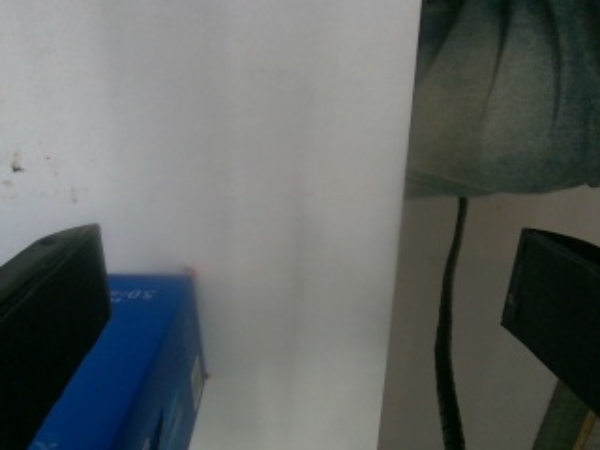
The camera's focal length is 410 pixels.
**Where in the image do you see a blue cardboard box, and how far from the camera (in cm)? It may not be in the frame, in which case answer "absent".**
(139, 366), 19.9cm

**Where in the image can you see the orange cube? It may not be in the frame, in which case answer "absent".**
absent

